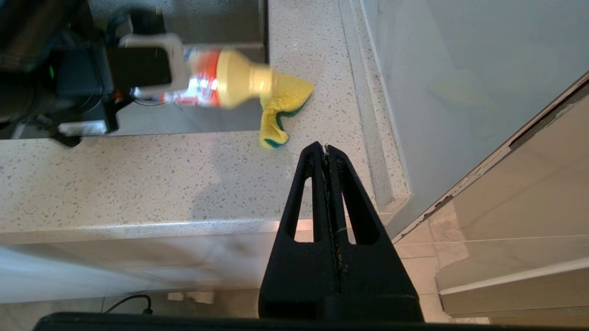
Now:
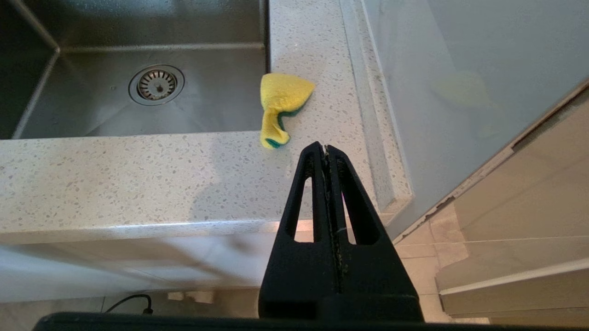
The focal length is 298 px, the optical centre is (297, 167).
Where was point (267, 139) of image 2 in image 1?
[266, 140]
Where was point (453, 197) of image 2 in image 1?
[451, 196]
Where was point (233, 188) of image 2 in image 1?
[232, 187]
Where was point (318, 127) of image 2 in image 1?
[316, 126]
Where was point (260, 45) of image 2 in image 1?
[259, 45]
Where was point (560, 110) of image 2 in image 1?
[557, 108]
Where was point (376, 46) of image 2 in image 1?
[374, 46]
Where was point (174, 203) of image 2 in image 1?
[173, 203]
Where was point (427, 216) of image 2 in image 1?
[425, 215]
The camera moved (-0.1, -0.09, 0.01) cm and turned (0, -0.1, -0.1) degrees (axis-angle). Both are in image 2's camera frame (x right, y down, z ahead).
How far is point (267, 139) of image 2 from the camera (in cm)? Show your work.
In image 1: (266, 140)
Lens distortion: small
With the camera's turn undone = (266, 140) rotated by (0, 0.1, 0.1) degrees = (267, 140)
Shift in y = 140 - 139 = 1 px, too small to triangulate
Depth: about 31.6 cm
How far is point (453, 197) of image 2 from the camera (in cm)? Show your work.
In image 1: (451, 196)
Lens distortion: small
With the camera's turn undone = (451, 196) rotated by (0, 0.1, 0.1) degrees = (452, 196)
Shift in x = 452 - 453 = -1 px, too small to triangulate
Depth: about 22.1 cm
